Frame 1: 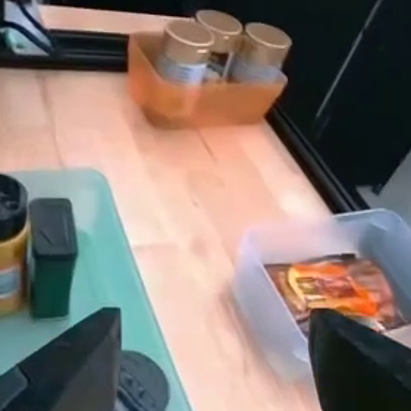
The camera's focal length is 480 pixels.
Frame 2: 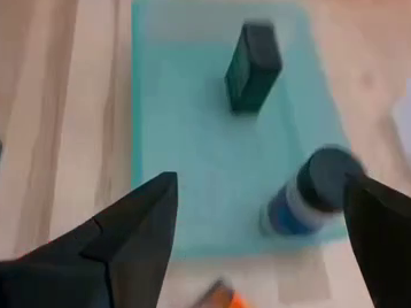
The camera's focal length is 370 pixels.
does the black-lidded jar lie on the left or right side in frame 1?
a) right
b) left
b
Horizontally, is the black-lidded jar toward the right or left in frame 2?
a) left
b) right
b
